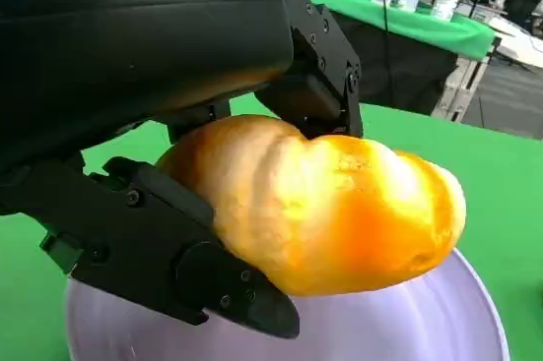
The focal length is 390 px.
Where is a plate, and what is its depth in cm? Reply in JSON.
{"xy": [417, 345], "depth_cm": 18.9}
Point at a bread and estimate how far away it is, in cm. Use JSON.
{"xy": [333, 214], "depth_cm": 9.9}
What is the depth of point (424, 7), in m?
0.927
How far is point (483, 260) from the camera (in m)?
0.266
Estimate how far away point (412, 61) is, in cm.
91.0
